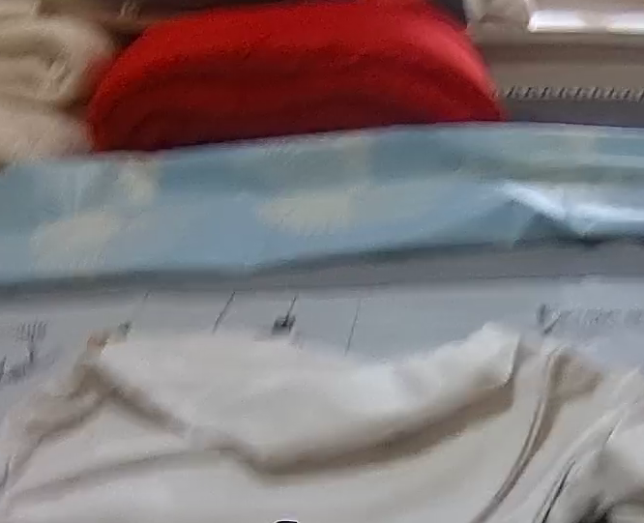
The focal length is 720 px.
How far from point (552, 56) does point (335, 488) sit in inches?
45.91

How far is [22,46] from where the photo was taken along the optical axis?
1043 mm

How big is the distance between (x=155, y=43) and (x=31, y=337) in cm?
47.9

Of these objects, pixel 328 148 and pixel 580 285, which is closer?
pixel 580 285

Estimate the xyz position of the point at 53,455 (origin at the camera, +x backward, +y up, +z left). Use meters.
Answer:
(-0.532, -0.145, 0.216)

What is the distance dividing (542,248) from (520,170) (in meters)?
0.167

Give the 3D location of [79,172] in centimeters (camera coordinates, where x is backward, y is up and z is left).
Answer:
(-99.7, 13.4, 34.7)

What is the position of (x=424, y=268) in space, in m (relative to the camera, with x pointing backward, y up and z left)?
(-0.743, -0.006, -0.104)

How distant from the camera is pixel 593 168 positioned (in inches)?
34.15

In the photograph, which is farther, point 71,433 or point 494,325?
point 494,325

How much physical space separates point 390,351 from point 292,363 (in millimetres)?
100

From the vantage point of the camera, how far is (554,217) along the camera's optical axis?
0.748 metres

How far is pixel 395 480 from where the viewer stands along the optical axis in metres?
0.429

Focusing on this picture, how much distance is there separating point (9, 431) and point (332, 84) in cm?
58.8

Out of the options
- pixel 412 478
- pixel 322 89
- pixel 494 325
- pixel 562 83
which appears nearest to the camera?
pixel 412 478

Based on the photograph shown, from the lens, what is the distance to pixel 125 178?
0.992m

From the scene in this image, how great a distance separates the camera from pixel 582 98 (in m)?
1.337

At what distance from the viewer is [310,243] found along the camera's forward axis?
805 mm

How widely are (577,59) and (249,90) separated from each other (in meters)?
0.734

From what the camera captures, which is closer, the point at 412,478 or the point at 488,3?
the point at 412,478

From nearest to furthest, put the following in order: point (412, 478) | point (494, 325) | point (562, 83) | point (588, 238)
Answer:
point (412, 478) → point (494, 325) → point (588, 238) → point (562, 83)

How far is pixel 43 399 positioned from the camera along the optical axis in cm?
57.6

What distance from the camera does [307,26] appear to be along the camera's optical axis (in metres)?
0.942
